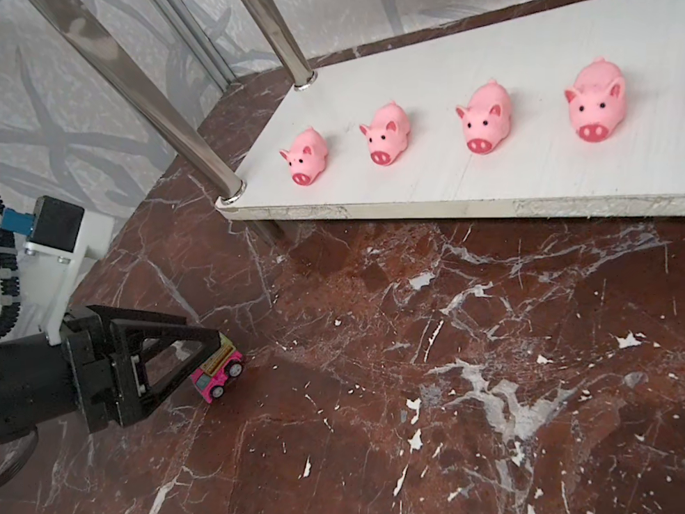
Q1. Guess how far the spot at pixel x=315, y=51 is from the lens.
A1. Around 810 mm

Q2. How far back from the lens is the spot at pixel x=661, y=483?
A2. Around 215 mm

Q3. Distance of the spot at pixel x=234, y=114 from the lens?
A3. Around 792 mm

Q4. Give me the direct distance from the spot at pixel x=95, y=177 to the spot at pixel x=315, y=51.
A4. Around 402 mm

Q5. Give the 3D distance separating the spot at pixel x=40, y=69 and the spot at pixel x=234, y=114.
A5. Around 270 mm

Q6. Estimate the distance from the camera to the spot at pixel x=622, y=282.
A6. Around 286 mm

Q7. Guess how far the spot at pixel x=95, y=177 is from the lens.
A7. Around 803 mm

Q8. From the camera's point of view, which is nearer: the spot at pixel x=676, y=90 or the spot at pixel x=40, y=69?
A8. The spot at pixel x=676, y=90

